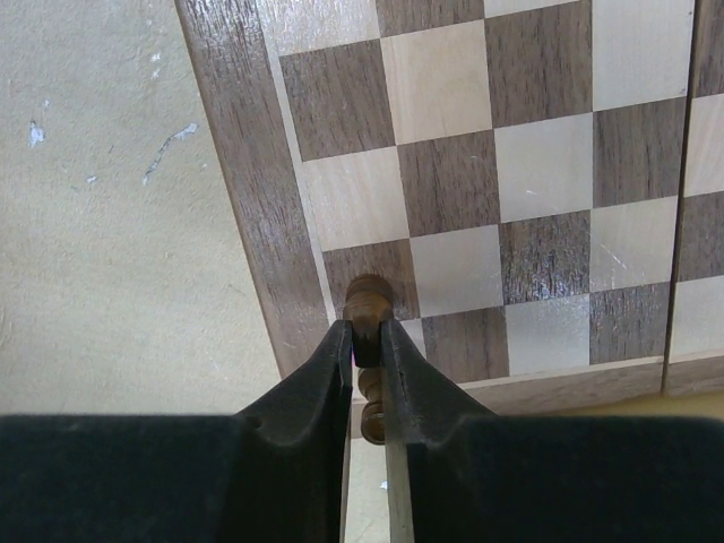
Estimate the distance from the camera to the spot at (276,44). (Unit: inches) 5.6
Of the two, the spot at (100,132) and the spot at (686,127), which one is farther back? spot at (100,132)
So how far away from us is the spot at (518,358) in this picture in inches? 7.1
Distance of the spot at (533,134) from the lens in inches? 5.9
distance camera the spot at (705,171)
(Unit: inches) 6.0
